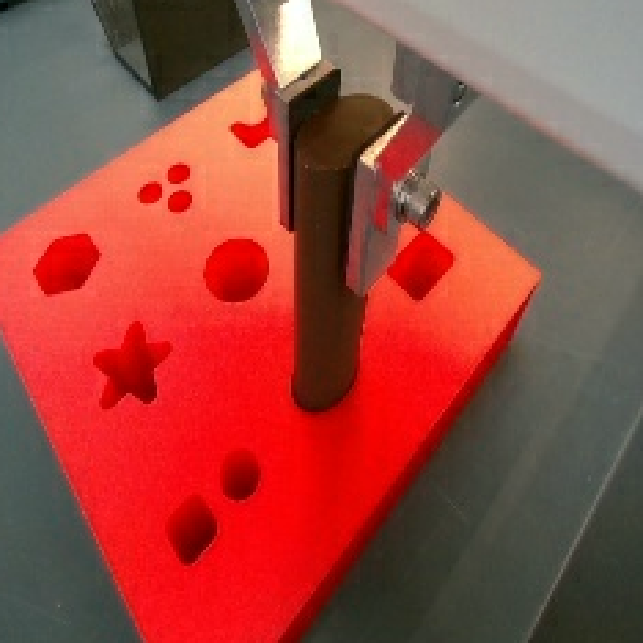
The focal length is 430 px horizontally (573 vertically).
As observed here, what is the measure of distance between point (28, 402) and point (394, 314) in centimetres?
21.3

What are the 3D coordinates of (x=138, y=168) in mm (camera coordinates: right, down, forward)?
(-115, -72, 265)

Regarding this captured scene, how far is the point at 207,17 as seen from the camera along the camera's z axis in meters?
0.385

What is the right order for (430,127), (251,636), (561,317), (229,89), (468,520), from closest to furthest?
(430,127) → (251,636) → (468,520) → (561,317) → (229,89)

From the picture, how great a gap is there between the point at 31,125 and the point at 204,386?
0.306 m

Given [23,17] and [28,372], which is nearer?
[28,372]

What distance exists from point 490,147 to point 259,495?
11.67 inches

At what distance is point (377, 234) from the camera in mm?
129

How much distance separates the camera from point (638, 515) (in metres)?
0.194

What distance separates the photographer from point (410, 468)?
0.641 ft

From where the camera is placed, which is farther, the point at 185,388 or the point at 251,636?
the point at 185,388

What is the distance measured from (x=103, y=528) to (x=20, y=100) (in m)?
0.362

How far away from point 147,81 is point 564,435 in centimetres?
39.7

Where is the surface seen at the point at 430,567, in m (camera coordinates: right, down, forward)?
(0.052, 0.089, 0.209)

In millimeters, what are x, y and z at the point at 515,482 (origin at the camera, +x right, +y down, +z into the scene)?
(102, 64, 229)

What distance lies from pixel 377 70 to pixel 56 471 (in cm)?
36.2

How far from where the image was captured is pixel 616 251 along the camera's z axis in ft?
1.010

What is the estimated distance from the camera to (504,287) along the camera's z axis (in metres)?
0.227

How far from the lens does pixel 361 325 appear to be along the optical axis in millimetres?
178

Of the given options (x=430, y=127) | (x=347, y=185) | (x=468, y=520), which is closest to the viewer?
(x=430, y=127)

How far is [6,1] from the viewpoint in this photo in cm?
46.1

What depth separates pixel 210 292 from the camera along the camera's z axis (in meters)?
0.221
